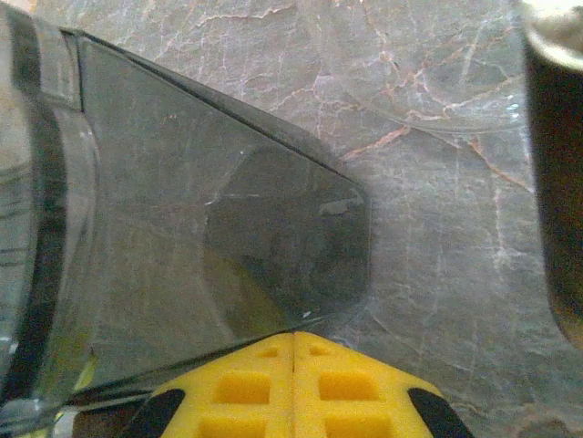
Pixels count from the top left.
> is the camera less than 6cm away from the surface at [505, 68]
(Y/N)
N
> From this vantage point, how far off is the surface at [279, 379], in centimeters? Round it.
About 7cm.
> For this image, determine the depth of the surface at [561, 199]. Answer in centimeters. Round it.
The depth is 10cm.
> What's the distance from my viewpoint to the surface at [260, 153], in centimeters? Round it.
It's roughly 9cm from the lens.
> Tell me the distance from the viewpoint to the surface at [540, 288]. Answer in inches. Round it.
The depth is 4in.
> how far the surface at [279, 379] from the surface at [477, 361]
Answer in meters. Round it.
approx 0.07m
